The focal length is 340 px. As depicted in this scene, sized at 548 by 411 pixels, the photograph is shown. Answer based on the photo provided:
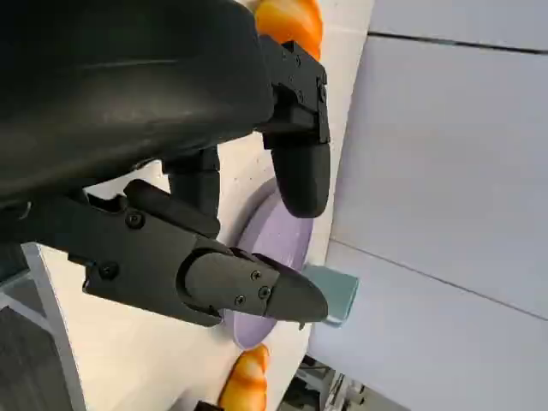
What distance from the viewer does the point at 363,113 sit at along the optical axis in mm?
581

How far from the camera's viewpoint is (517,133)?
47.5 cm

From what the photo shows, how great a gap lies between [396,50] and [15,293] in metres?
0.990

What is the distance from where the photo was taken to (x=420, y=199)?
0.584 m

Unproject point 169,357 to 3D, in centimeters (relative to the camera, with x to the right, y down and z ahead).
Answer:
(-9.3, 12.9, 28.6)

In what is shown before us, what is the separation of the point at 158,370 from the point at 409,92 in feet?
1.666

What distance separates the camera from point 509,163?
49.3cm

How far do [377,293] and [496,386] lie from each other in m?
0.276

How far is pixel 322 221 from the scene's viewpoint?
2.087 feet

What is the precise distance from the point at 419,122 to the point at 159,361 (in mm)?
493

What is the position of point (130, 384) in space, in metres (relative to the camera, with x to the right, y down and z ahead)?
(-0.108, 0.131, 0.244)

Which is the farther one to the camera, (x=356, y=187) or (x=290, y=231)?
(x=356, y=187)

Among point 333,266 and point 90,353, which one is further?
point 333,266

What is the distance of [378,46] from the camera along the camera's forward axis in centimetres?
53.0

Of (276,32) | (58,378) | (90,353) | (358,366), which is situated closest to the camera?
(90,353)

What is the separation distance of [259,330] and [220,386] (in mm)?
81

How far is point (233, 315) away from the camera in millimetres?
312

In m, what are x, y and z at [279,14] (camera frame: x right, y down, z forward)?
(0.001, -0.138, 0.240)

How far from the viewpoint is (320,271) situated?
23.06 inches

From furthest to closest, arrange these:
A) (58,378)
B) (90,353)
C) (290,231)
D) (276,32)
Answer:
(58,378)
(290,231)
(276,32)
(90,353)

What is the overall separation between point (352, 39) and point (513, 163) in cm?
29.9

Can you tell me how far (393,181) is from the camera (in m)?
0.597

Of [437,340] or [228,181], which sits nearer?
[228,181]
